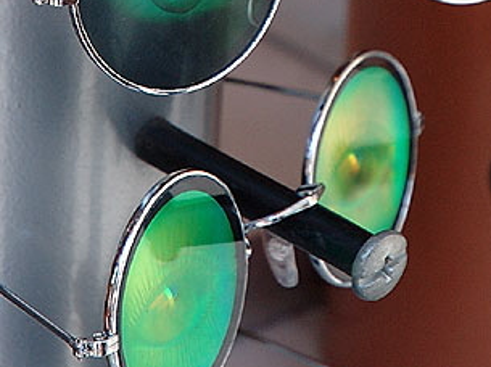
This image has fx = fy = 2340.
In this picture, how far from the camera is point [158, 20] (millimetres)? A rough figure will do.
about 431 mm
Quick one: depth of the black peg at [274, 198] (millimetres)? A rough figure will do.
about 463 mm
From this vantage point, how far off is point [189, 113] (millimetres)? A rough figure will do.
about 479 mm
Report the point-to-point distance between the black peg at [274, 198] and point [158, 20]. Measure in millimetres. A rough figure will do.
about 53 mm
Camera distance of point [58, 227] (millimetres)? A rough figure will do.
about 458 mm
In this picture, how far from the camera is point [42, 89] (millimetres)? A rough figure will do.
about 446 mm
